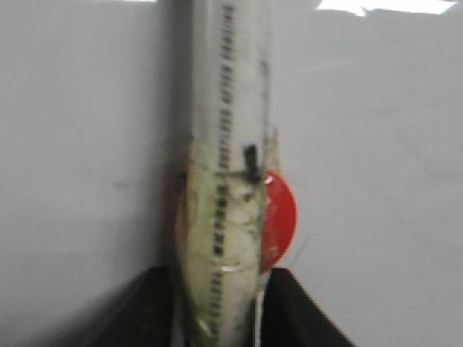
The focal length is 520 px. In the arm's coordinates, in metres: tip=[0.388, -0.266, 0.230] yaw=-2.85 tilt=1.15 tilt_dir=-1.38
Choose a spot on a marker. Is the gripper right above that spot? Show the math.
Marker: at (222, 227)
Where the gripper would land: (219, 305)
Gap right in the image: about -0.007 m
Gap up in the image: about 0.001 m
Image right, in the arm's axes = (cos(yaw), sin(yaw)) = (cos(-2.85), sin(-2.85)) = (-0.958, -0.287)
Image up, in the arm's axes = (-sin(yaw), cos(yaw)) = (0.287, -0.958)
Move = gap right * image right + gap up * image up = -0.007 * (-0.958, -0.287) + 0.001 * (0.287, -0.958) = (0.007, 0.001) m
Goal = tip + move = (0.388, -0.266) + (0.007, 0.001) = (0.395, -0.265) m
Distance to move = sqrt(0.007^2 + 0.001^2) = 0.007 m
Lined up (within 0.02 m)? 0.007 < 0.02, so yes
